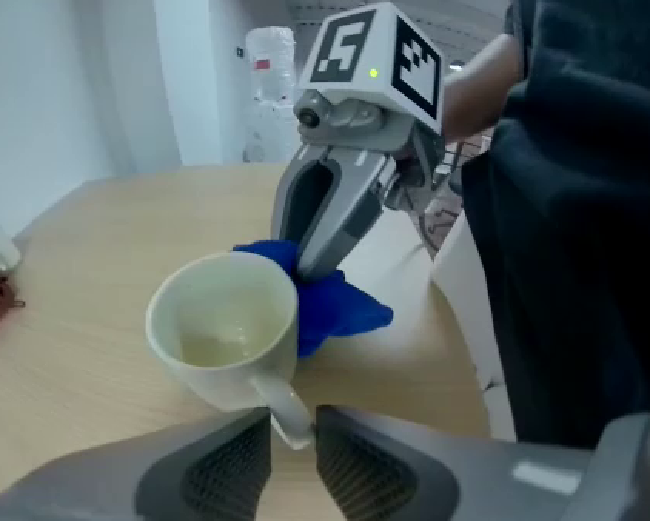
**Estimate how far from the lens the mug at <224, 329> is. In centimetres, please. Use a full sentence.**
The camera sees the mug at <224, 329> at a depth of 13.0 centimetres.

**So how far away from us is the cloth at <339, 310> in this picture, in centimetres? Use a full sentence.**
Seen from the camera, the cloth at <339, 310> lies at a depth of 15.3 centimetres.

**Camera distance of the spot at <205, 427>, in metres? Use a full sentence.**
The z-distance from the camera to the spot at <205, 427> is 0.065 metres.

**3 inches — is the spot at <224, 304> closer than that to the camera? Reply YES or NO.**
NO

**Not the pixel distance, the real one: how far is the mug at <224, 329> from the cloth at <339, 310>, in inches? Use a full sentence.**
The distance of the mug at <224, 329> from the cloth at <339, 310> is about 3.0 inches.

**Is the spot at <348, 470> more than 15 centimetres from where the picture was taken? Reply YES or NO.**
NO

